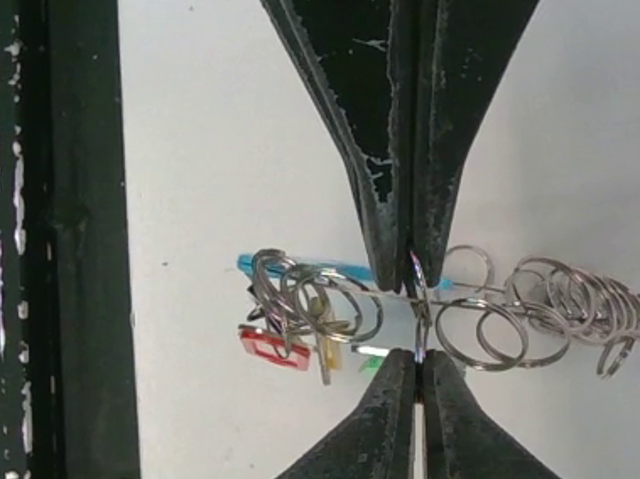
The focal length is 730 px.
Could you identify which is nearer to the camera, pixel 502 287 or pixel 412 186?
pixel 412 186

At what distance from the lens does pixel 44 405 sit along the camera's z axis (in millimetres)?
310

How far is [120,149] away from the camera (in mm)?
333

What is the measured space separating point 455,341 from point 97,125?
0.598ft

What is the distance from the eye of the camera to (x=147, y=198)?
0.322 m

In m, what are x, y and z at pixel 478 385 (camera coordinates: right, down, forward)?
(0.068, 0.063, 0.303)

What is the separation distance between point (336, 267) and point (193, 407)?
0.083 m

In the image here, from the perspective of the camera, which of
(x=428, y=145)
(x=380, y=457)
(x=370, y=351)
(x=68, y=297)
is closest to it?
(x=380, y=457)

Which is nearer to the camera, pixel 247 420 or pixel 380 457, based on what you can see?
pixel 380 457

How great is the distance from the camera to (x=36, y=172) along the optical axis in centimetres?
33.1

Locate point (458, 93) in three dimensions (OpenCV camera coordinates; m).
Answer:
(0.023, -0.024, 0.118)

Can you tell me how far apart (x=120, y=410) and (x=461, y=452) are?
0.816 ft

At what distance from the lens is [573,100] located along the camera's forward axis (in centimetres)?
32.9

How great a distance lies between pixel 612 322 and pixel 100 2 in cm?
27.0

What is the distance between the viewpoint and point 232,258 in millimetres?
317

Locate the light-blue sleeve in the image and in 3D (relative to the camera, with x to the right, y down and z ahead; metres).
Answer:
(326,269), at (0.004, 0.012, 0.294)

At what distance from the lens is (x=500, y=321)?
30.7cm

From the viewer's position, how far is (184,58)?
33.5 cm
